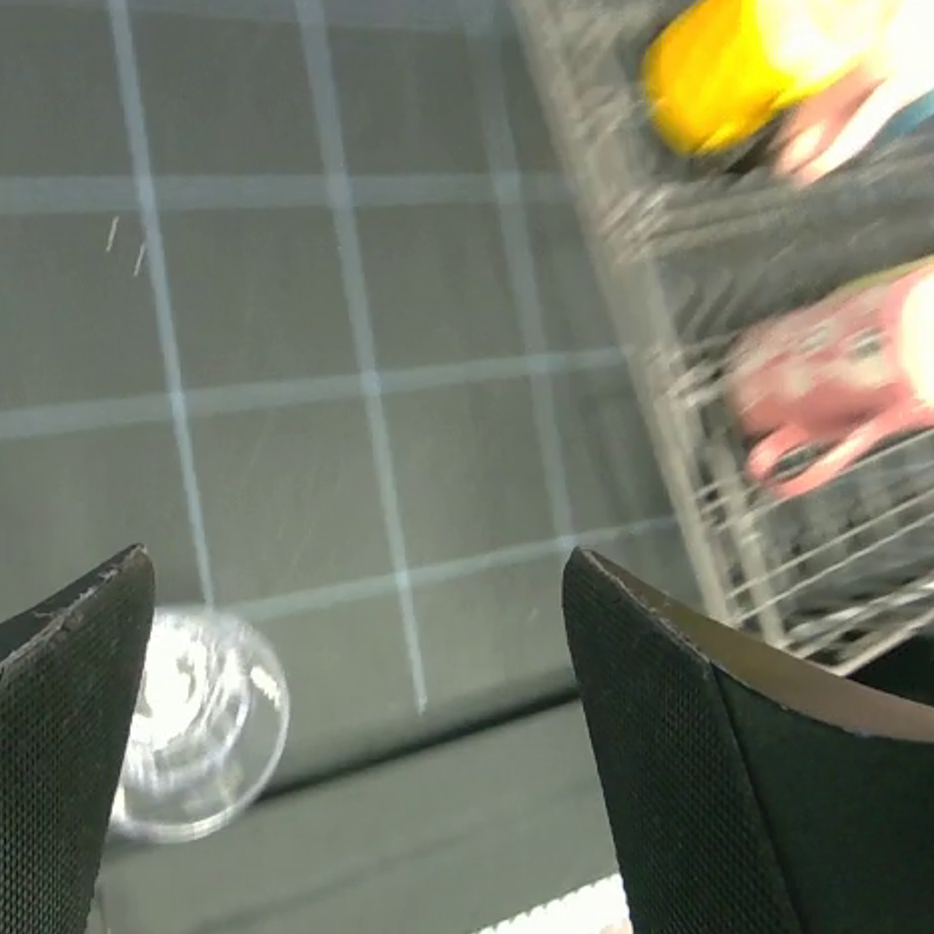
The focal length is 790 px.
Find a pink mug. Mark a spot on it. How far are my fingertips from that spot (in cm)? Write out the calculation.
Where the fingertips would meet: pixel (356, 571), depth ≈ 14.9 cm
Pink mug: pixel (904, 349), depth ≈ 40.3 cm
Ahead = object depth - fingertip depth = 40.3 - 14.9 = 25.4 cm
Right of the fingertips ≈ 27.8 cm
Down from the fingertips ≈ -8.3 cm
Straight-line distance = √(ahead² + right² + down²) = √(25.4² + 27.8² + (-8.3)²) = 38.6 cm
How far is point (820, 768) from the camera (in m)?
0.067
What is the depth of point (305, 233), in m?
0.422
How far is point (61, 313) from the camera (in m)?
0.374
